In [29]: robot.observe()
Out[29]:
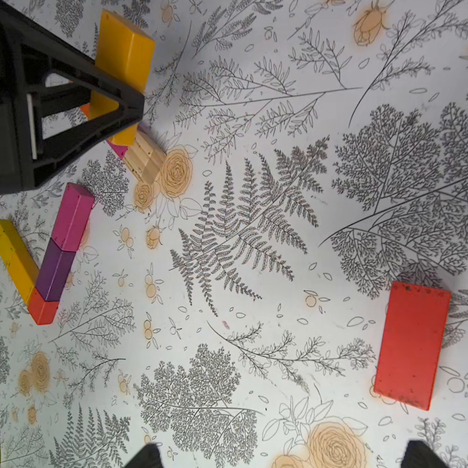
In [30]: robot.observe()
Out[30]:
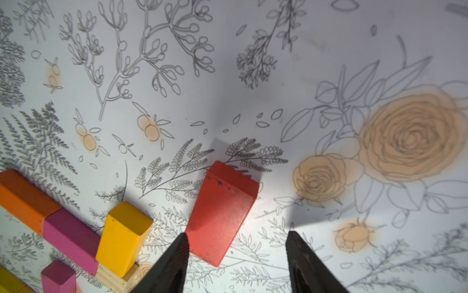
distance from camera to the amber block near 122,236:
12.1cm
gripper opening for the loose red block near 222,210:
2.9cm
